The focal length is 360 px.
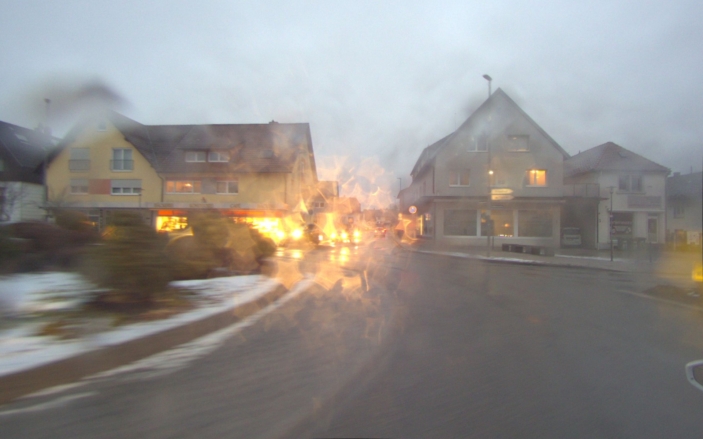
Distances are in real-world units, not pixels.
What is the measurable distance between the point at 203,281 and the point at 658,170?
3681 centimetres

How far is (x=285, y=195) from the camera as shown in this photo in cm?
3221

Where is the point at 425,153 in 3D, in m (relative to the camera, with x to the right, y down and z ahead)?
(7.17, -6.57, 36.11)

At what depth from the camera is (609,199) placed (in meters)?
29.7

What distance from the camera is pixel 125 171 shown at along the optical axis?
33.5 metres

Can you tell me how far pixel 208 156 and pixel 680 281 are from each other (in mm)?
33589

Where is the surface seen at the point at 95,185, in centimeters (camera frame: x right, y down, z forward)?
(-2418, -328, 3374)

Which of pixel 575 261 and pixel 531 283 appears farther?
pixel 575 261

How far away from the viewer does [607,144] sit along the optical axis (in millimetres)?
32019

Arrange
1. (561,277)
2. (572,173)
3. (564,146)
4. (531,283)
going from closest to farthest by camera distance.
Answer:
(531,283), (561,277), (564,146), (572,173)

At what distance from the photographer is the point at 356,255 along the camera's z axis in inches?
656

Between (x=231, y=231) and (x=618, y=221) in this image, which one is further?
(x=618, y=221)

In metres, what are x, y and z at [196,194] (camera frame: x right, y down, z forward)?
(-14.42, -2.44, 32.92)

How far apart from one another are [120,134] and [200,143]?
7540 mm

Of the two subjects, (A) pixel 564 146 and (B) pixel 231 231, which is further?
(A) pixel 564 146

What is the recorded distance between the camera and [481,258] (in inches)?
635

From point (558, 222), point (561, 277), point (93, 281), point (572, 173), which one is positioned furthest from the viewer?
point (558, 222)

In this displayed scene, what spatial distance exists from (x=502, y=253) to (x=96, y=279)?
1622cm

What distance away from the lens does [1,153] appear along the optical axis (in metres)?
35.9

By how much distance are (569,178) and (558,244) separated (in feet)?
25.3

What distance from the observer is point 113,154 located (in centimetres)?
3408

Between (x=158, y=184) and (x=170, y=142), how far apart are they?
17.1 feet

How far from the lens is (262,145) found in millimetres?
34882
